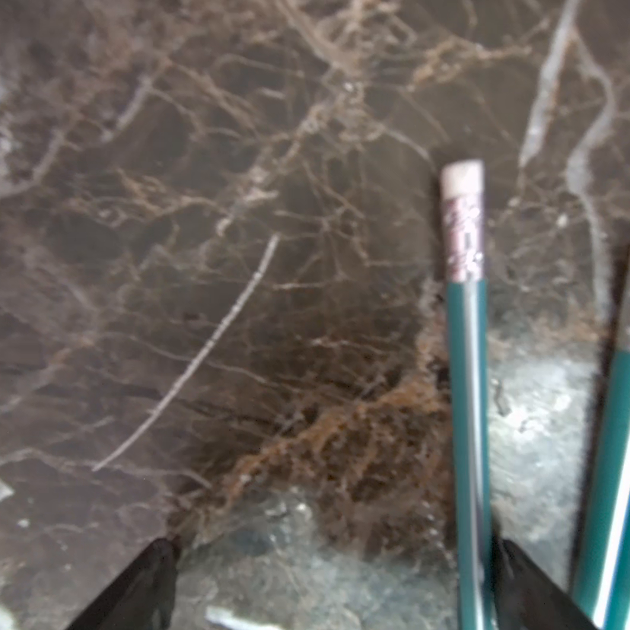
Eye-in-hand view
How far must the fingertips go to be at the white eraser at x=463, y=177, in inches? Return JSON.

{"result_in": 3.3}

